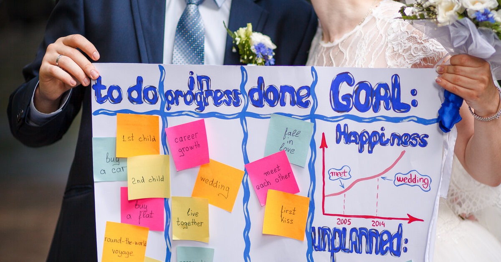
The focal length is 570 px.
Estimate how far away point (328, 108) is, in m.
1.000
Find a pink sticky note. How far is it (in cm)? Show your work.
Position in the image: (272, 176)
Opposite edges: (249, 176), (293, 175)
Apparent span = √((293 − 249)² + (176 − 175)²) = 44 px
Physical span ≈ 8.0 cm
Depth = focal length × physical span / apparent span = 570 × 8.0 / 44 = 103.6 cm
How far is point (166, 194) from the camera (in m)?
1.035
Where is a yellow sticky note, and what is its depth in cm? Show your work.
Position in the image: (218, 184)
Opposite edges: (198, 172), (236, 194)
Apparent span = √((236 − 198)² + (194 − 172)²) = 44 px
Physical span ≈ 7.9 cm
Depth = focal length × physical span / apparent span = 570 × 7.9 / 44 = 102.3 cm
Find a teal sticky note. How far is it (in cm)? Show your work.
Position in the image: (289, 138)
Opposite edges: (269, 120), (306, 154)
Apparent span = √((306 − 269)² + (154 − 120)²) = 50 px
Physical span ≈ 8.9 cm
Depth = focal length × physical span / apparent span = 570 × 8.9 / 50 = 101.5 cm
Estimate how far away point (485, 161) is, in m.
0.995
